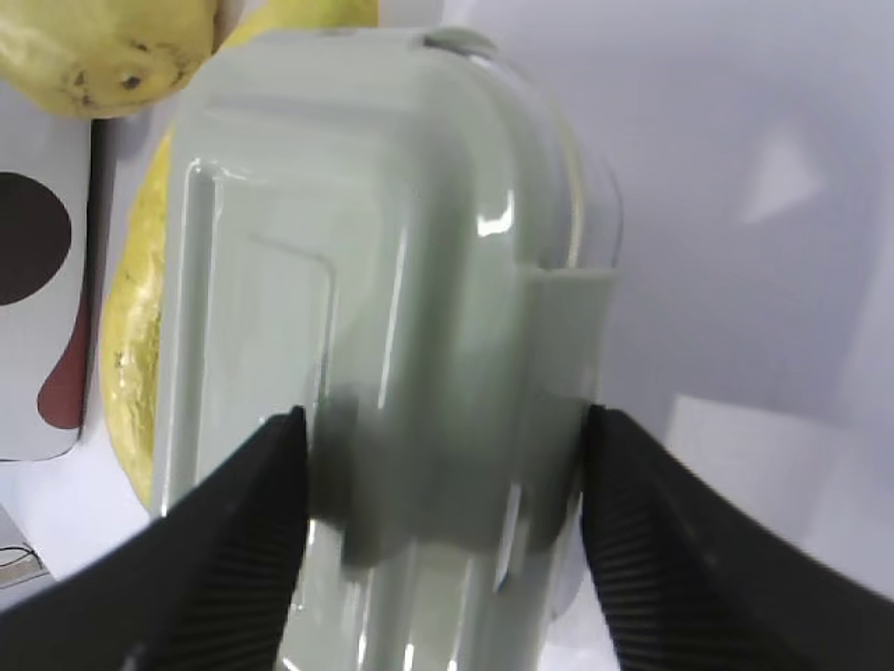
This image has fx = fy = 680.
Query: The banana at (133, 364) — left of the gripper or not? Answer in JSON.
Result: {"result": true}
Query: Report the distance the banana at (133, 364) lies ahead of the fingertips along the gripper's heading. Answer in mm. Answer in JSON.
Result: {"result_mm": 97}
